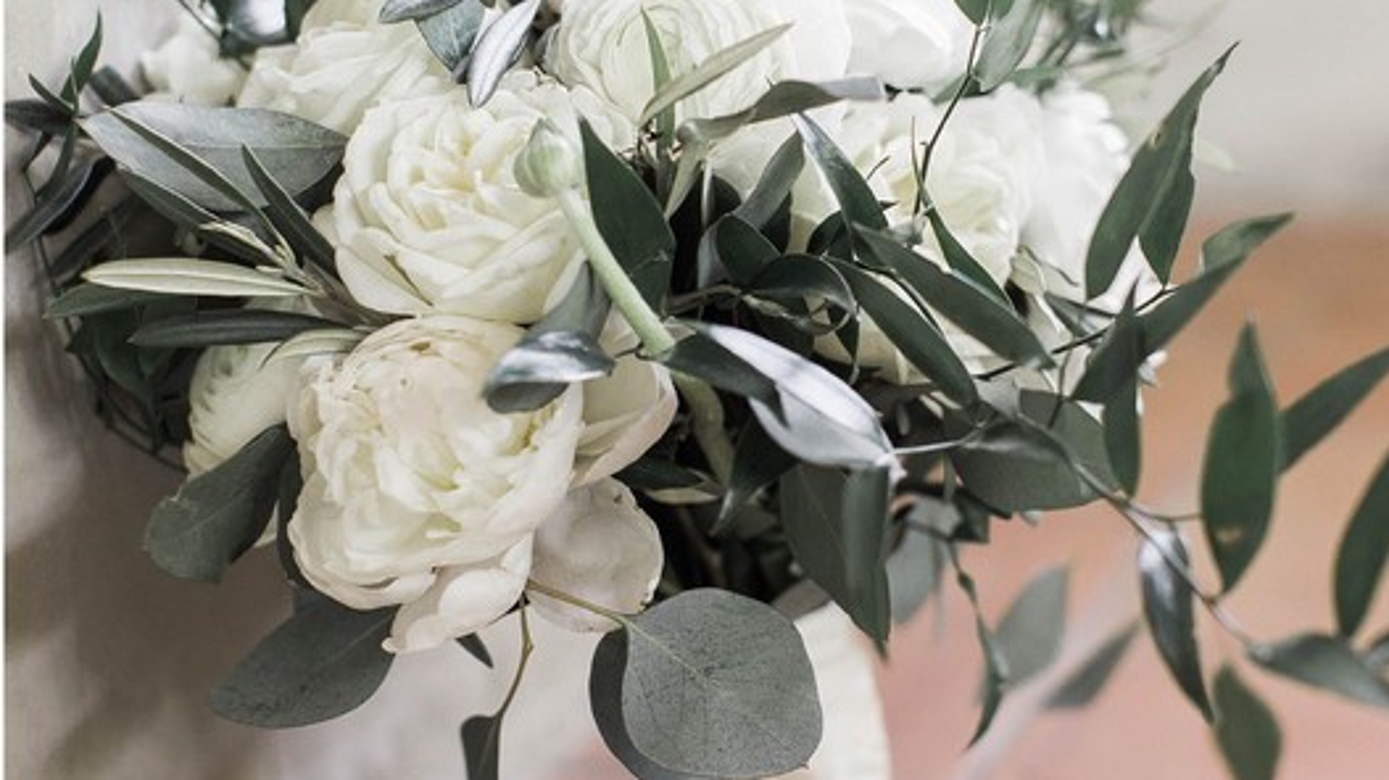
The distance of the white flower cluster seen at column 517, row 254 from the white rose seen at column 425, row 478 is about 58 mm.
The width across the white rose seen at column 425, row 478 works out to 79 mm.
